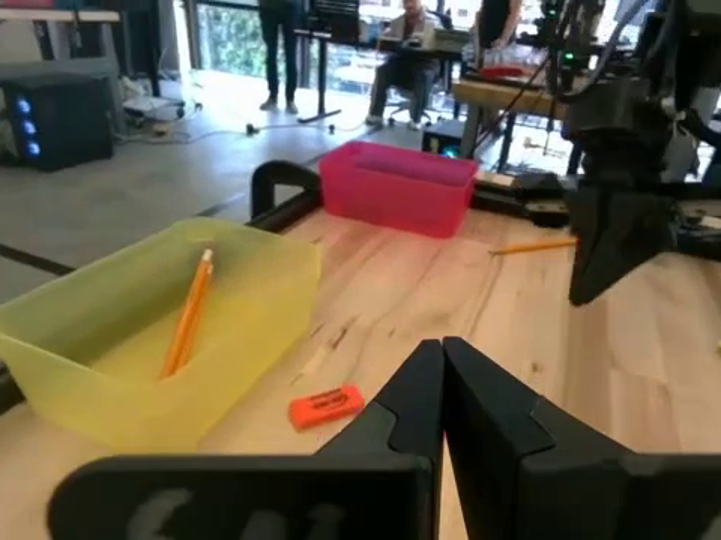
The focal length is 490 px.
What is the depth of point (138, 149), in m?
3.341
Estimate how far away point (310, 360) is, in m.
0.365
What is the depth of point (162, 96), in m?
3.949
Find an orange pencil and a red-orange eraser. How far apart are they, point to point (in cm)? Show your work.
Orange pencil: pixel (203, 270), depth ≈ 39.7 cm
Red-orange eraser: pixel (323, 407), depth ≈ 31.9 cm
Offset in the image plane ≈ 14.2 cm
Depth offset = 39.7 - 31.9 = 7.8 cm
Total distance = √(offset in the image plane² + depth offset²) = √(14.2² + 7.8²) = 16.2 cm
